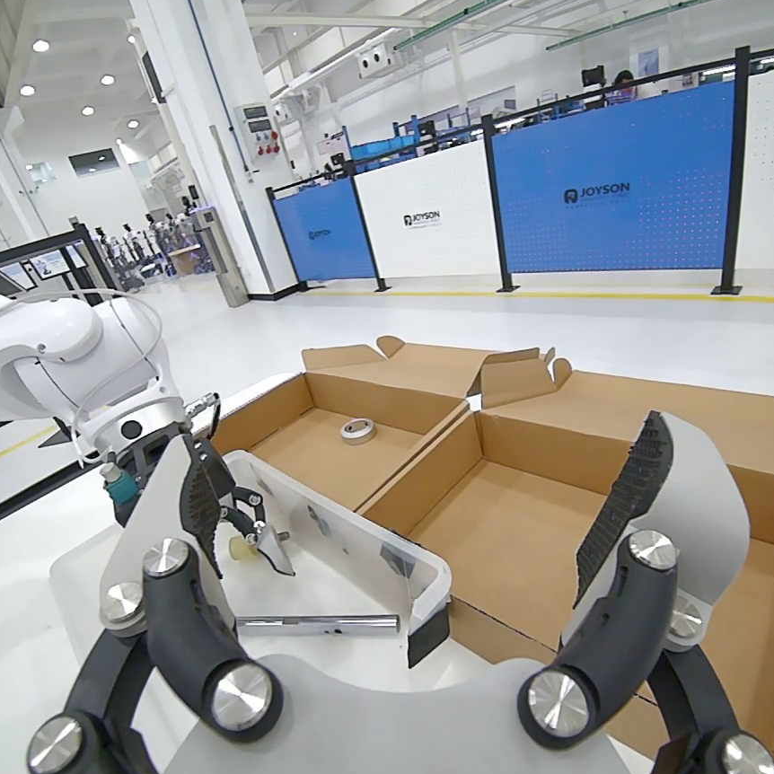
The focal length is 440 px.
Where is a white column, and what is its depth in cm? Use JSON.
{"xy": [201, 98], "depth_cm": 346.1}
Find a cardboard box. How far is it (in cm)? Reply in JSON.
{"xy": [504, 496], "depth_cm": 45.7}
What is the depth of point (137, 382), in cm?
35.8
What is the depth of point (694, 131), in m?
2.13
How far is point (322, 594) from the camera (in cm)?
39.5
